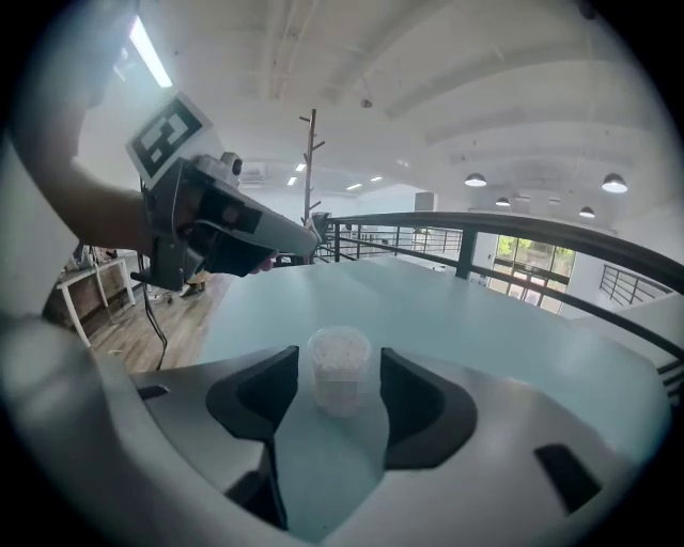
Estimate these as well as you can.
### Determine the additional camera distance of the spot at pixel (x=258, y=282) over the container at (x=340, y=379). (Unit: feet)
The spot at pixel (x=258, y=282) is farther from the camera than the container at (x=340, y=379) by 1.3 feet.

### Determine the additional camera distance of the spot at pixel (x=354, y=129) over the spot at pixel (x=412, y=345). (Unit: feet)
The spot at pixel (x=354, y=129) is farther from the camera than the spot at pixel (x=412, y=345) by 8.8 feet.

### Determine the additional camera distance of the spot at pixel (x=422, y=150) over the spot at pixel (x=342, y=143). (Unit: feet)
The spot at pixel (x=422, y=150) is farther from the camera than the spot at pixel (x=342, y=143) by 1.6 feet.

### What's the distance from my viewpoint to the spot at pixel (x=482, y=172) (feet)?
The camera sees the spot at pixel (x=482, y=172) at a depth of 11.4 feet.

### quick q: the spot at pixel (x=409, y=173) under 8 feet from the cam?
no

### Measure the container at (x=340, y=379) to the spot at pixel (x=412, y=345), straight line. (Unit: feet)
Going straight from the container at (x=340, y=379) to the spot at pixel (x=412, y=345) covers 0.6 feet.

